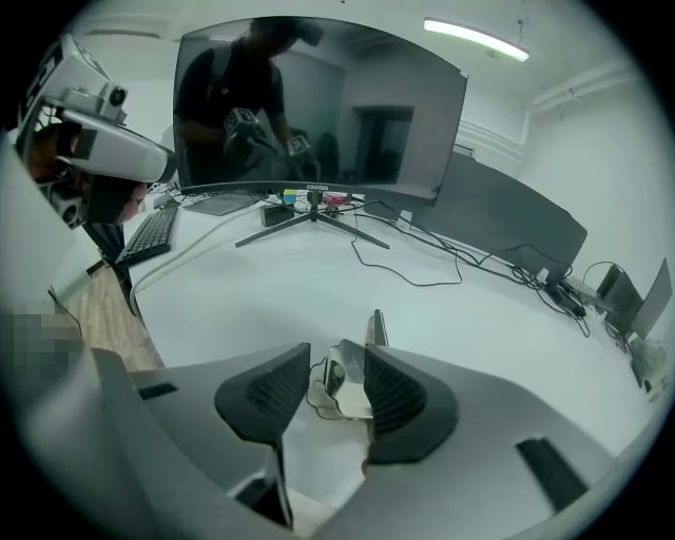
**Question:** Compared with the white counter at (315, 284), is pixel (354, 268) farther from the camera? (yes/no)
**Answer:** yes

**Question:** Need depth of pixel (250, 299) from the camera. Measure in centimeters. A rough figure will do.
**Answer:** It's roughly 20 centimeters from the lens.

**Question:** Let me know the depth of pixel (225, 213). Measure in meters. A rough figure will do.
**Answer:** The depth is 0.44 meters.

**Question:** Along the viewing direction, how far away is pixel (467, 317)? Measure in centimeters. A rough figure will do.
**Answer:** I'd estimate 21 centimeters.

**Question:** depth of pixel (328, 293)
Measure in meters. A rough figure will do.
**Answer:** 0.22 meters or so.

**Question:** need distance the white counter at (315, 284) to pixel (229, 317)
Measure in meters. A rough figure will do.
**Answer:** approx 0.13 meters

